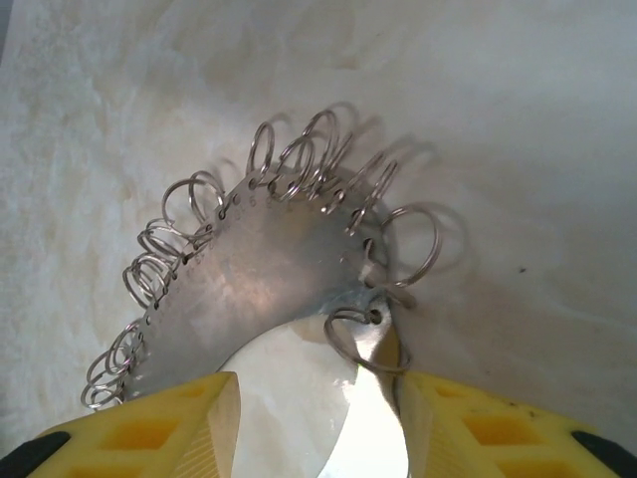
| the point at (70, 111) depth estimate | 0.28 m |
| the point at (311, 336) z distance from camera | 0.12 m |
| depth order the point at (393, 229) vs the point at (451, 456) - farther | the point at (393, 229) |
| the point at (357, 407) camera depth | 0.11 m |
